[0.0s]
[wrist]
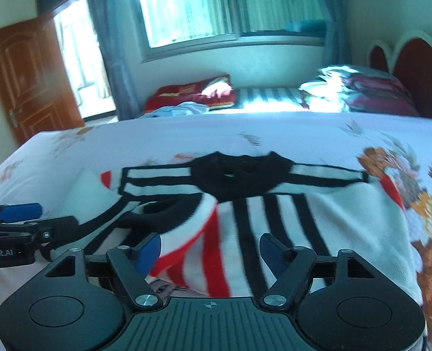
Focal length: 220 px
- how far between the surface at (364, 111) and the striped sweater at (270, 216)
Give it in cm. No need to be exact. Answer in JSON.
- {"value_cm": 81}
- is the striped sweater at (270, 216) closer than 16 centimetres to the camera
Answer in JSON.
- {"value": false}
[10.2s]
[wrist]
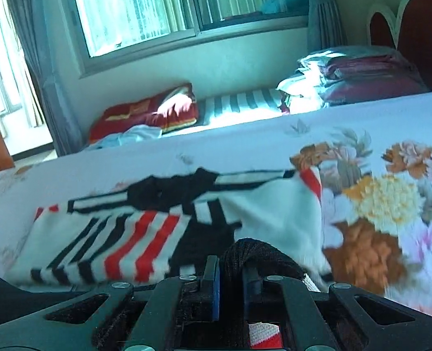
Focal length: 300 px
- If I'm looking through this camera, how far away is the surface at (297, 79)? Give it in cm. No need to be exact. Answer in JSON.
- {"value_cm": 134}
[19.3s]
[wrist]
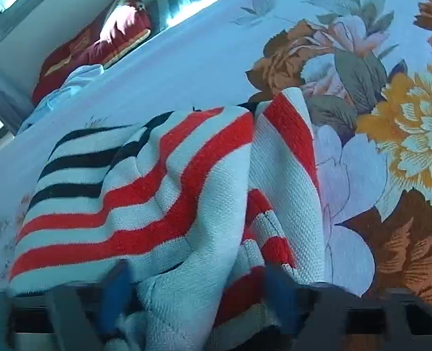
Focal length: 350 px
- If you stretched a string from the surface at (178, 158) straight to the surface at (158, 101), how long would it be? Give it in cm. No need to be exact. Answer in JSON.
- {"value_cm": 18}
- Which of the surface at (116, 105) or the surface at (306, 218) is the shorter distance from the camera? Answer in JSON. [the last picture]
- {"value": "surface at (306, 218)"}
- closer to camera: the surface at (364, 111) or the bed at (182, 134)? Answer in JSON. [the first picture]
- {"value": "bed at (182, 134)"}
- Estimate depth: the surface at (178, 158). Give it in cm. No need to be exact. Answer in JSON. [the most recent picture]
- {"value_cm": 21}
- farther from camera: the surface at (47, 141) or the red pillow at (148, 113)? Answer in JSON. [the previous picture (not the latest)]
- {"value": "surface at (47, 141)"}
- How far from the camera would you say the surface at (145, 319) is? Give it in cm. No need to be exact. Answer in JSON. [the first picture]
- {"value_cm": 5}
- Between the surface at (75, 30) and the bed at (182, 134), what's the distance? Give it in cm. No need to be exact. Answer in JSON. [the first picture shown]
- {"value_cm": 440}
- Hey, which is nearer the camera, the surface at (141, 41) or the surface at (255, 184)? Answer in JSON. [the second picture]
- {"value": "surface at (255, 184)"}
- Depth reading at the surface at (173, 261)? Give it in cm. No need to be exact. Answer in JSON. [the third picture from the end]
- {"value_cm": 20}
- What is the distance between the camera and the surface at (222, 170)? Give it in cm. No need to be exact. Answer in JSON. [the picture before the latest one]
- {"value_cm": 53}
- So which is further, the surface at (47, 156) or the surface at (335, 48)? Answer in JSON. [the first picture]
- {"value": "surface at (335, 48)"}
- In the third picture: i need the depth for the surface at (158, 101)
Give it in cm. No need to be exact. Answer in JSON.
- {"value_cm": 37}
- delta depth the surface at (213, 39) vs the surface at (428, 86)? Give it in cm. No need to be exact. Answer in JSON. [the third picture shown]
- {"value_cm": 18}
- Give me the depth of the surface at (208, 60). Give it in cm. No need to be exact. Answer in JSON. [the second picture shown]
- {"value_cm": 193}
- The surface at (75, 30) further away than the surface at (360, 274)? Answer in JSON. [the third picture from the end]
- {"value": true}
